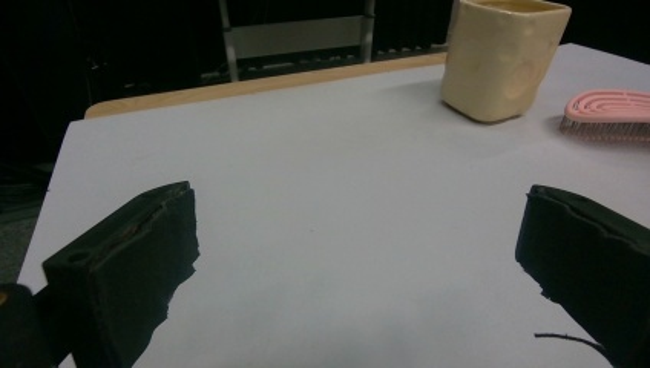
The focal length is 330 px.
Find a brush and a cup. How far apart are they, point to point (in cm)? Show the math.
Brush: pixel (606, 112), depth ≈ 32.2 cm
Cup: pixel (506, 32), depth ≈ 30.1 cm
Difference in the image plane ≈ 12.8 cm
Depth difference = 32.2 − 30.1 = 2.1 cm
Total distance = √(difference in the image plane² + depth difference²) = √(12.8² + 2.1²) = 13.0 cm
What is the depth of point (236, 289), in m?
0.20
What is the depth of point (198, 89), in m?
0.46
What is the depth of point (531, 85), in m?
0.34
